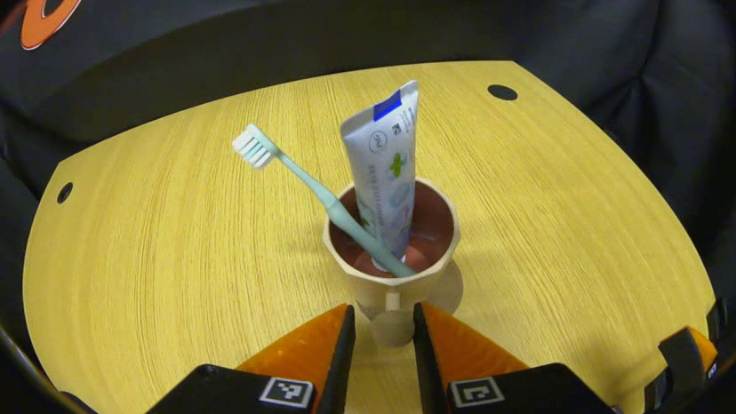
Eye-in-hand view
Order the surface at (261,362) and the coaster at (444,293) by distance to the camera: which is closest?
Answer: the surface at (261,362)
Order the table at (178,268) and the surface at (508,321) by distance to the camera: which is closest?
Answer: the surface at (508,321)
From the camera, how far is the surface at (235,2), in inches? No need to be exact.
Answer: 11 in
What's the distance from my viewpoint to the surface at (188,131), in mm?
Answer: 409 mm
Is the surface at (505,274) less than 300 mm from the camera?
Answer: yes
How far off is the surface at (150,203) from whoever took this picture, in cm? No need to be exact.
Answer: 31 cm
